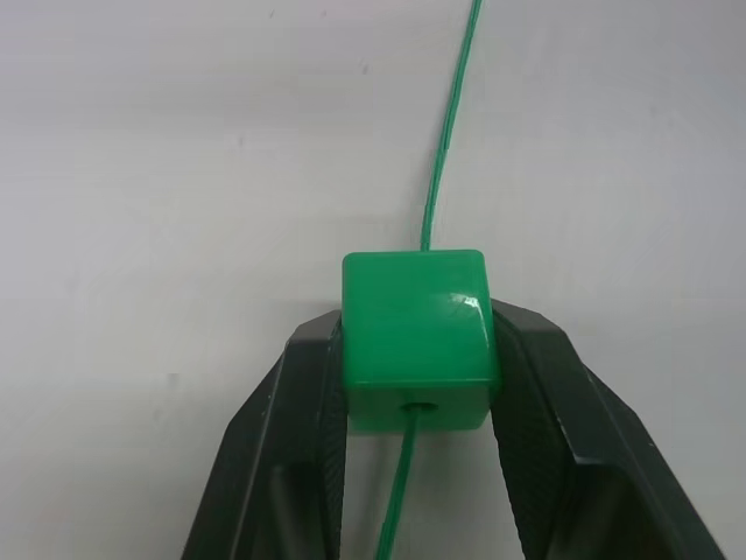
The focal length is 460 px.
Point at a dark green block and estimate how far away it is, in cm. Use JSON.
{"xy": [414, 342], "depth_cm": 8.0}
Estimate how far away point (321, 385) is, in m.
0.067
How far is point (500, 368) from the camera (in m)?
0.078
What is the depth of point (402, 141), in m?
0.131
